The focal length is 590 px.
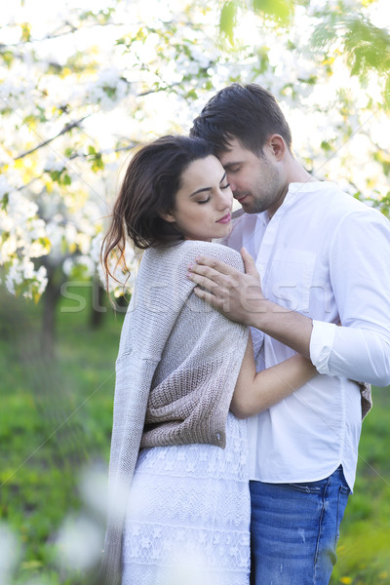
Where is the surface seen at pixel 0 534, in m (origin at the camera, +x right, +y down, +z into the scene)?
(-1.11, 1.38, 3.39)

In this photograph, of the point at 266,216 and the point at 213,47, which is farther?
the point at 213,47

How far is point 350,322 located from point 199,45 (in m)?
1.79

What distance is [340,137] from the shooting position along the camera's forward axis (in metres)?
2.92

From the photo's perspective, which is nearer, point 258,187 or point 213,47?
point 258,187

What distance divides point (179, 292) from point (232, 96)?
723 mm

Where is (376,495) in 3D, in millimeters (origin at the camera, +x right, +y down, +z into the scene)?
(1315, 1470, 4293)

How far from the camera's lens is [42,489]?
4.17 m

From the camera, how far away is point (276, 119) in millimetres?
1930

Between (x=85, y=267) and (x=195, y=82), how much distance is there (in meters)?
1.80

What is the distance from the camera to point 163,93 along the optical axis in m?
2.79

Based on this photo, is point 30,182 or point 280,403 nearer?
point 280,403

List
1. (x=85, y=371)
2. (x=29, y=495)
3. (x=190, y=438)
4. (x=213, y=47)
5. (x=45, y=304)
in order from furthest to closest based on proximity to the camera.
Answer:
1. (x=45, y=304)
2. (x=85, y=371)
3. (x=29, y=495)
4. (x=213, y=47)
5. (x=190, y=438)

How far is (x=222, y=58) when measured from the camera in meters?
2.68

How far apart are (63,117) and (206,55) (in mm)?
795

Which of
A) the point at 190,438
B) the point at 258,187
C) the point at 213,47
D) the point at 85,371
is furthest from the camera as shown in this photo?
the point at 85,371

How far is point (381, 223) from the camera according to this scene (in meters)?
1.55

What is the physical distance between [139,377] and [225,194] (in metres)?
0.62

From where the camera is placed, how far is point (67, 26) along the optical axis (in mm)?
3184

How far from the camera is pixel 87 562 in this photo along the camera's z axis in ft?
7.02

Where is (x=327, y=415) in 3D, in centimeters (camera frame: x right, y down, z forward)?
(35, 33, 158)

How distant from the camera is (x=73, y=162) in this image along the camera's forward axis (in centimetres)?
310

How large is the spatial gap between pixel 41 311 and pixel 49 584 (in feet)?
26.3
